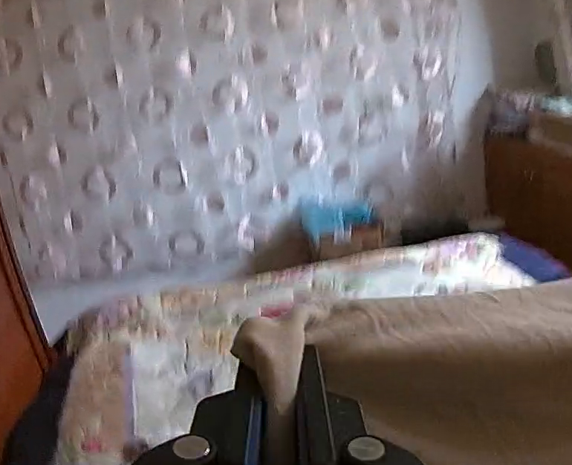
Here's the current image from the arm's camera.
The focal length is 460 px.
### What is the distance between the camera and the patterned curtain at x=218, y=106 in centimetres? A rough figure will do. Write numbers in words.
one hundred eighty-eight centimetres

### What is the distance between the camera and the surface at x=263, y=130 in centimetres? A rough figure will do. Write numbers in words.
one hundred ninety-five centimetres

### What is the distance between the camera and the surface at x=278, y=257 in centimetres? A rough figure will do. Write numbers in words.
two hundred eleven centimetres

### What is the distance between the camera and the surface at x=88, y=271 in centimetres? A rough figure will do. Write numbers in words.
one hundred ninety-four centimetres

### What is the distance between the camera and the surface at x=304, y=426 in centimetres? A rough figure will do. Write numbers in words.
eight centimetres

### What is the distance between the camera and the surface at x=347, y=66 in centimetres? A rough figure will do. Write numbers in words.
one hundred ninety-four centimetres

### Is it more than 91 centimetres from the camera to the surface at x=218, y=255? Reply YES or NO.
YES

